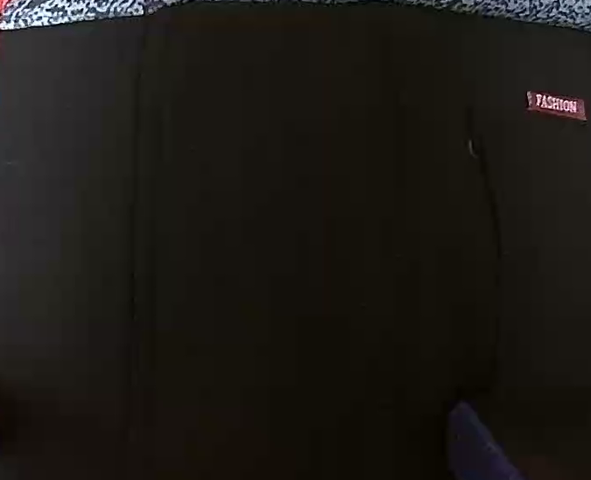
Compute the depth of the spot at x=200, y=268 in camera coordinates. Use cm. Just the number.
12.1
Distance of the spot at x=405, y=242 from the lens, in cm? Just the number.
12.7
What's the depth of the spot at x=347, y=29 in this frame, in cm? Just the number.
13.7
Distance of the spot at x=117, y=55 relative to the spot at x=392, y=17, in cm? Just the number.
7.5
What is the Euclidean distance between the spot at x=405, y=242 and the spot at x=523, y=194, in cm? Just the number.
3.7
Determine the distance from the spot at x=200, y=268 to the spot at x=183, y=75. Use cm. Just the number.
4.9
